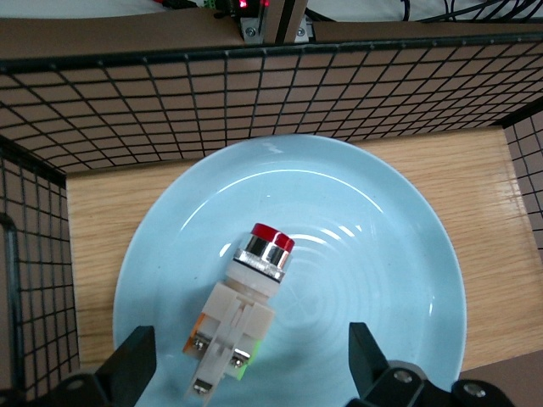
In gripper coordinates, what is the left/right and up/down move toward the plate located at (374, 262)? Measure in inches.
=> It's 2.8 inches to the right and 1.0 inches up in the gripper's frame.
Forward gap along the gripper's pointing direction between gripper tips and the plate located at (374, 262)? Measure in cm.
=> The plate located at (374, 262) is 3.4 centimetres ahead.
